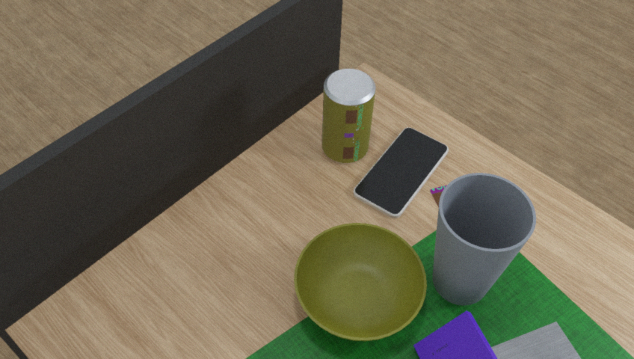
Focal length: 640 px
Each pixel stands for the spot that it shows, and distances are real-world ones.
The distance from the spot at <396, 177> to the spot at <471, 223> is 148 mm.
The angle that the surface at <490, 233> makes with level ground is 84 degrees.
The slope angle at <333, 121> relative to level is 90 degrees.
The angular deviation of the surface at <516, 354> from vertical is 90 degrees.
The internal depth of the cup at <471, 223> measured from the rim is 144 mm.
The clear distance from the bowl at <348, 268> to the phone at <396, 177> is 58 mm.
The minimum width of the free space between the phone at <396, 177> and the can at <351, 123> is 19 mm.
